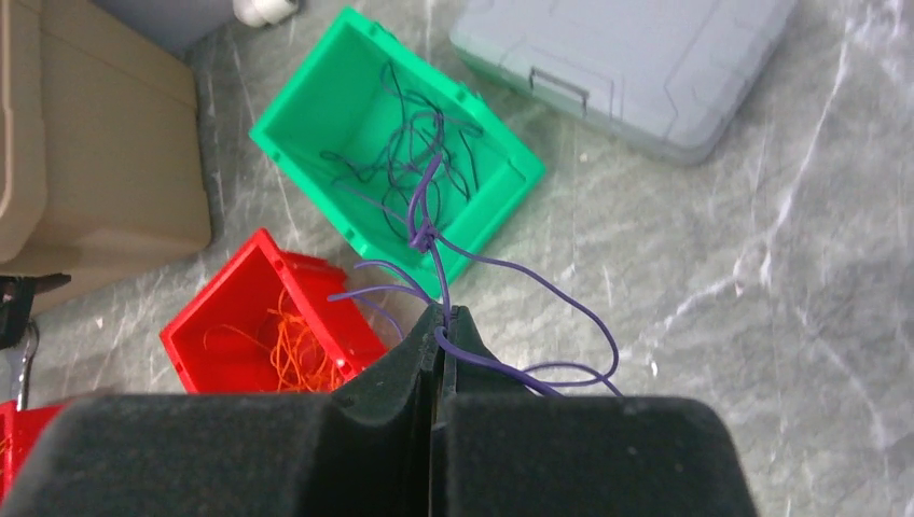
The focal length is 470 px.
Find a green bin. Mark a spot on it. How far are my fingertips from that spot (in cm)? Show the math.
Where the fingertips would meet: pixel (447, 315), depth ≈ 14.9 cm
Green bin: pixel (307, 80), depth ≈ 33.9 cm
Forward = object depth - fingertip depth = 33.9 - 14.9 = 19.0 cm
Right of the fingertips ≈ -10.9 cm
Down from the fingertips ≈ -14.7 cm
Total distance = sqrt(forward^2 + right^2 + down^2) = sqrt(19.0^2 + (-10.9)^2 + (-14.7)^2) = 26.4 cm
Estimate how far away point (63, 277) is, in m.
0.357
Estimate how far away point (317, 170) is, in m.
0.366
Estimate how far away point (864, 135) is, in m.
0.281
